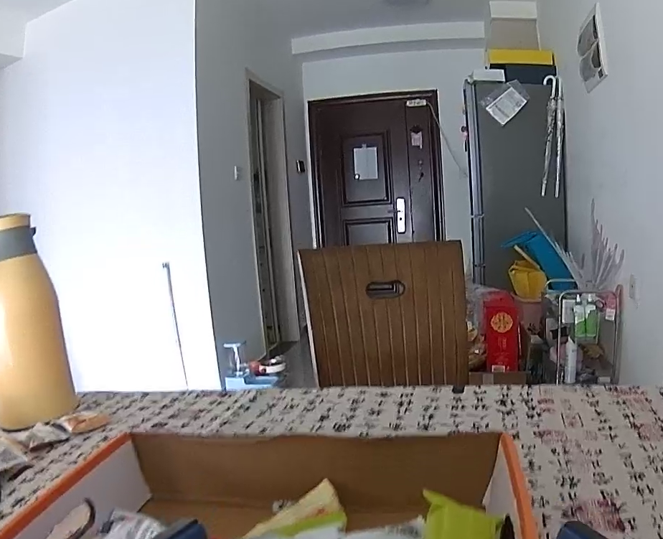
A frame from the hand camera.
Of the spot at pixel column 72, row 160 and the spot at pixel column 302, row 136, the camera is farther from the spot at pixel column 302, row 136.
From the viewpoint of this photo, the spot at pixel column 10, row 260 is 0.68 m away.
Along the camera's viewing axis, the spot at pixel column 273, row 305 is 3.98 m out.
